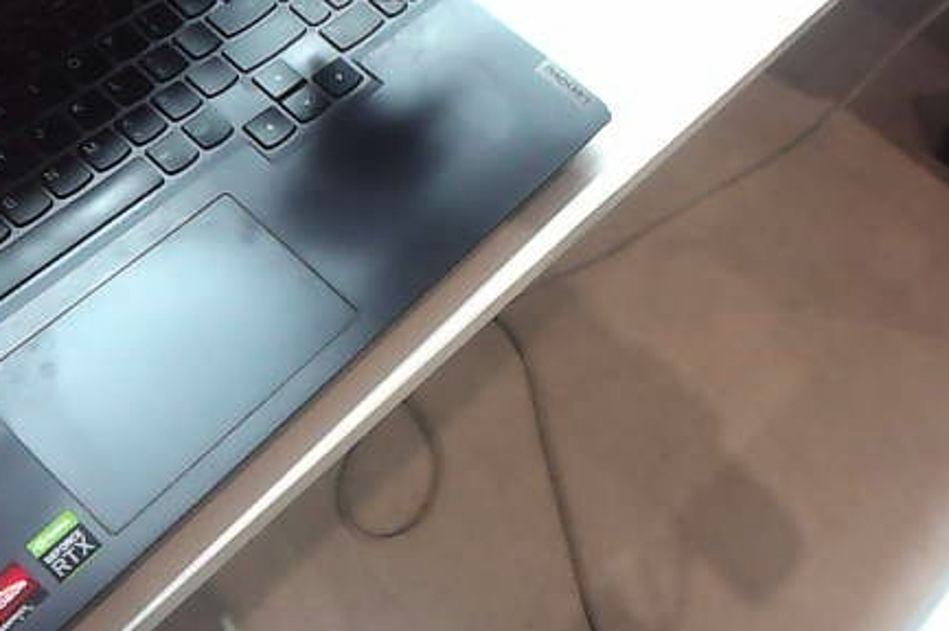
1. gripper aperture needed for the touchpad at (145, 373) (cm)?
7.4 centimeters.
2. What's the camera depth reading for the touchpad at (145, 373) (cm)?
36.1 centimeters.
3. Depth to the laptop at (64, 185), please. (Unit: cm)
39.0 centimeters.
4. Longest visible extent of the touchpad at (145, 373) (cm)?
12.0 centimeters.
